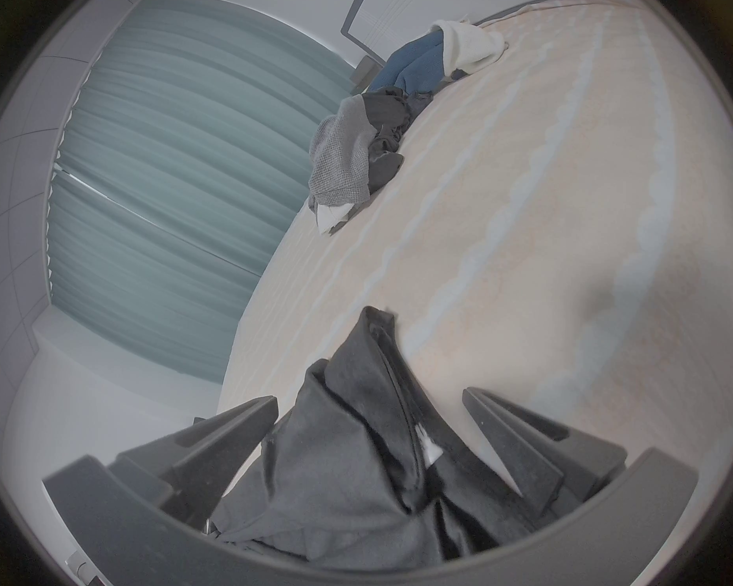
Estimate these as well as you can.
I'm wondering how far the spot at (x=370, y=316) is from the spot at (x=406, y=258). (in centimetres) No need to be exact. 6 centimetres
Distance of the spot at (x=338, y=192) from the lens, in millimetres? 254 millimetres
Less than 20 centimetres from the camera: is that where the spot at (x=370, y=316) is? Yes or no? yes
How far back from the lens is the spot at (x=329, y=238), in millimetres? 344 millimetres
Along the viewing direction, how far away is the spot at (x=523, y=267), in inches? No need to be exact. 3 inches
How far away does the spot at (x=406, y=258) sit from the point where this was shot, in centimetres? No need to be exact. 16 centimetres
